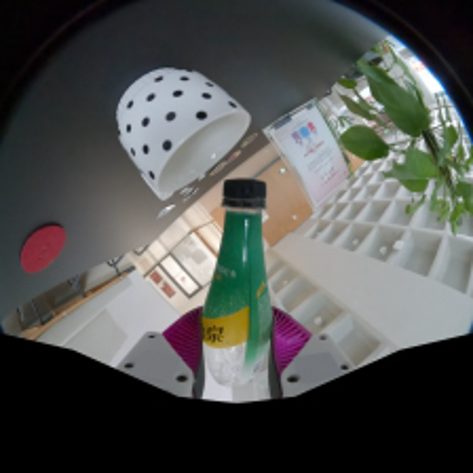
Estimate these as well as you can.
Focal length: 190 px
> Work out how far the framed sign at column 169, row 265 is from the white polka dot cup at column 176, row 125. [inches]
280.7 inches.
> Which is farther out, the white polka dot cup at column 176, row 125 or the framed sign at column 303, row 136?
The framed sign.
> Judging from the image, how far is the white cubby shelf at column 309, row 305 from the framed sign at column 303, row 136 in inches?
148.5 inches.
